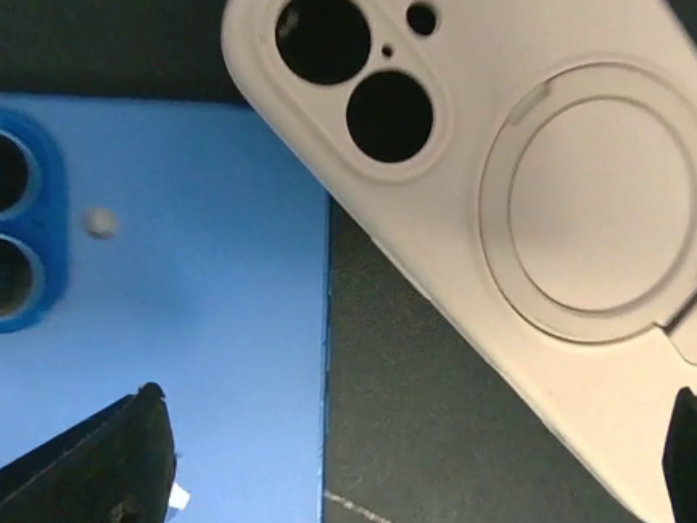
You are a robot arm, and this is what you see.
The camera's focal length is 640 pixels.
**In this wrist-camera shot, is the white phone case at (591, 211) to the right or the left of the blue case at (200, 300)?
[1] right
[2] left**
1

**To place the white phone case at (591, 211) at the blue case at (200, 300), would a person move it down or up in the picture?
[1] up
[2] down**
2

